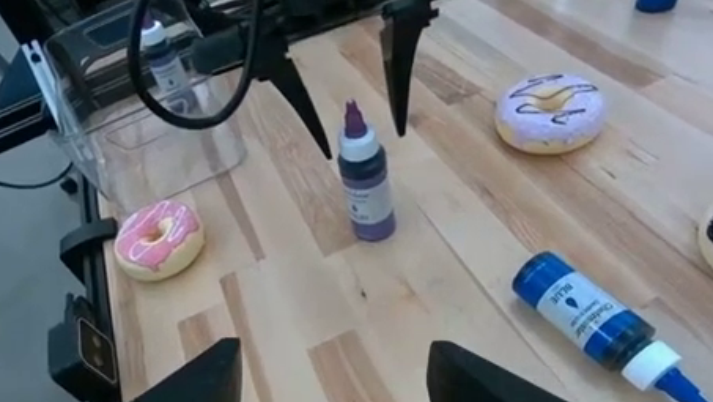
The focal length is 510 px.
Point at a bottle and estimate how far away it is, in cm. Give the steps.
Pixel: (611, 333)
Opposite edges: (599, 362), (635, 313)
Size in the image = √((635 − 599)² + (362 − 313)²) = 61 px
Real size ≈ 3.3 cm
Depth = focal length × real size ÷ size in the image = 510 × 3.3 ÷ 61 = 27.6 cm
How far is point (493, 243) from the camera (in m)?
0.384
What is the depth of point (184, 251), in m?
0.438
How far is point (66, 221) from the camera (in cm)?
212.4
